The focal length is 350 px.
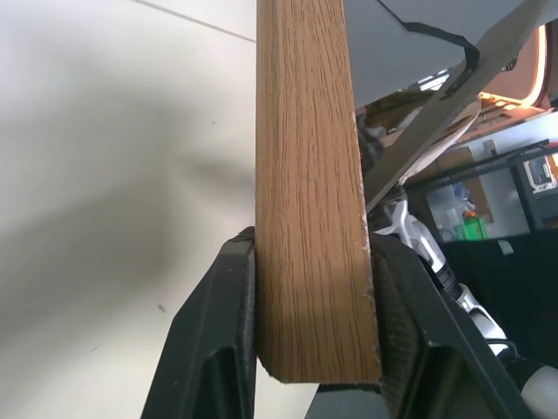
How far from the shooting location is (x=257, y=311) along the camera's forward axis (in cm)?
7.8

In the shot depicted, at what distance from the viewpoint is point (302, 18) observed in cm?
10.2

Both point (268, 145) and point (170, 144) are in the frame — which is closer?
point (268, 145)

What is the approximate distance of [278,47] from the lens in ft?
0.316

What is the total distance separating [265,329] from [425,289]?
3.4cm

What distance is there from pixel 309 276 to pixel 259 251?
0.015 metres

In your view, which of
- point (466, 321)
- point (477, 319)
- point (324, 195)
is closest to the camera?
point (466, 321)

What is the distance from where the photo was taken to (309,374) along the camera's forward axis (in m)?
0.069

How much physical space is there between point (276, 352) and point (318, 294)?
0.57 inches

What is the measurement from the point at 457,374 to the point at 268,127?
70 mm

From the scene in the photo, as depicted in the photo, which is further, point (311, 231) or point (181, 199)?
point (181, 199)

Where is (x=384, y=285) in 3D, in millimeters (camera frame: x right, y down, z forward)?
(23, 16, 72)

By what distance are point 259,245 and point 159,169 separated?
159 millimetres

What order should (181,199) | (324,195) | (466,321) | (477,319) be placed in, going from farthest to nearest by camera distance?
(477,319) > (181,199) > (324,195) > (466,321)

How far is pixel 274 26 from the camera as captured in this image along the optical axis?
0.334 feet

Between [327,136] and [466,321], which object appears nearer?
[466,321]

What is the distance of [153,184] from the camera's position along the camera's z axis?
213 mm

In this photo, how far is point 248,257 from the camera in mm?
78

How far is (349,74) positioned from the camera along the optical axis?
0.313ft

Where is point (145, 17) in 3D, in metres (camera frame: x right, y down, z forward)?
(-0.099, -0.146, 0.257)

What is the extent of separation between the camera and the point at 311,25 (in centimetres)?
10.0

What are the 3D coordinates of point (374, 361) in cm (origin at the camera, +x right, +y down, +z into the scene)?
(2.0, 3.0, 6.9)

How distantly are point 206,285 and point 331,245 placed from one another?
28mm
